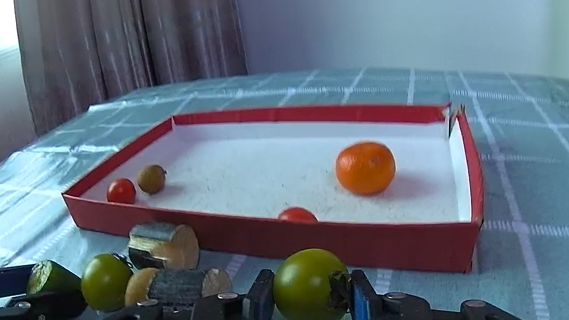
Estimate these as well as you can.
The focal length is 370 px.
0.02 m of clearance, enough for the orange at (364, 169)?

no

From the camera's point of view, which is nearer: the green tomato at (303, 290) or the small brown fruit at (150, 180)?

the green tomato

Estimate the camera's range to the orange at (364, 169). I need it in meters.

about 0.262 m

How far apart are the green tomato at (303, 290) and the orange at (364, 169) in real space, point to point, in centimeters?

about 15.2 cm

